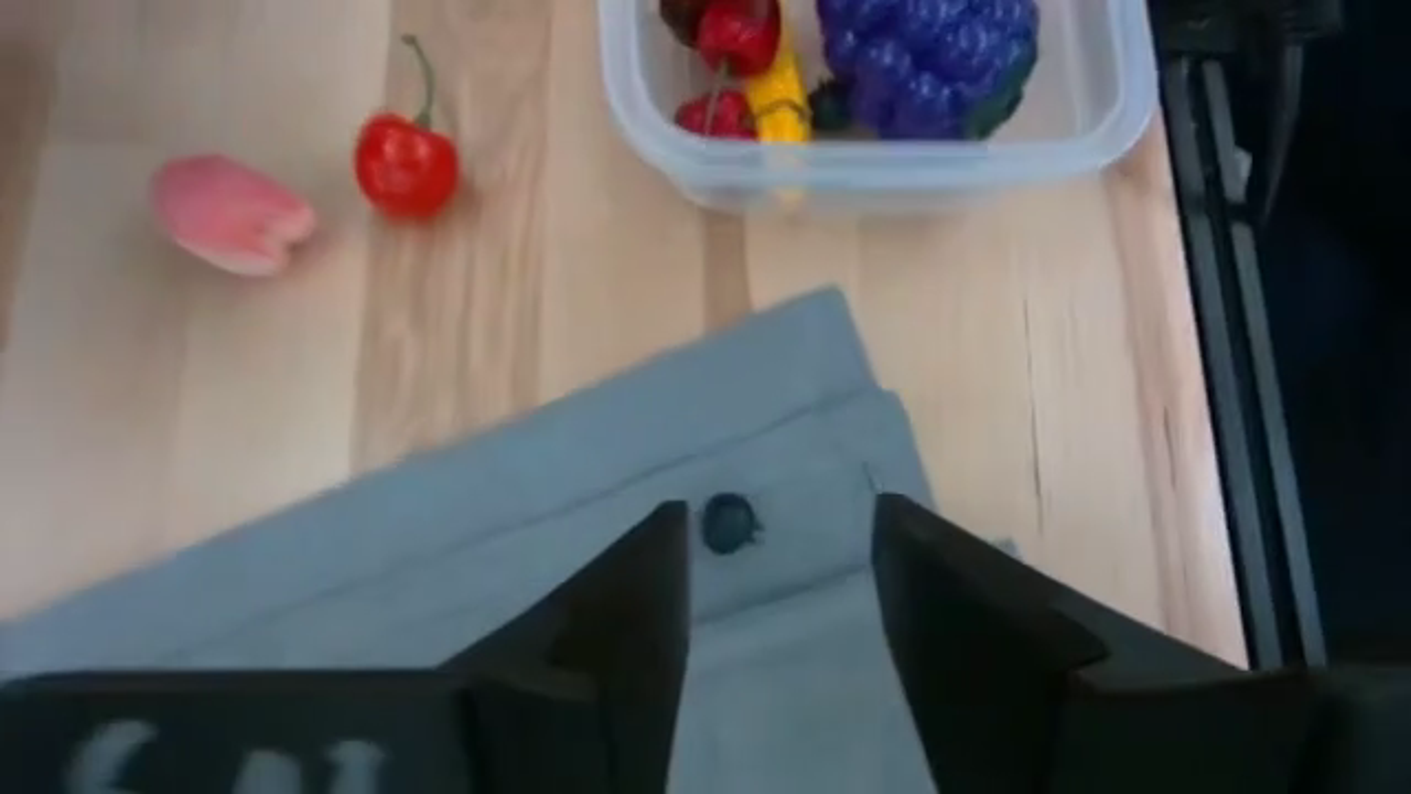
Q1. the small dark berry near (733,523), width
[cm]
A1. 1.4

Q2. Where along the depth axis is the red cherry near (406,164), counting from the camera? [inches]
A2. 7.0

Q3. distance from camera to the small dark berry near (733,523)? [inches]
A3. 7.0

